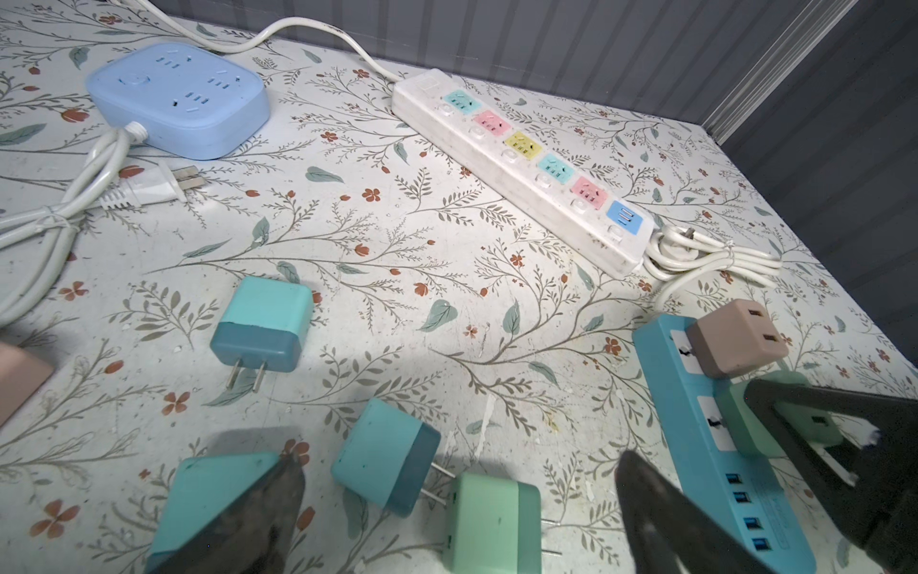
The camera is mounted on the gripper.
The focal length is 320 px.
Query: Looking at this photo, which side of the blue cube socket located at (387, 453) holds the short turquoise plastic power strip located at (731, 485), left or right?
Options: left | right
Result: right
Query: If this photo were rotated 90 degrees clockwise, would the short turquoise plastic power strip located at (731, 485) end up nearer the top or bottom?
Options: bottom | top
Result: bottom
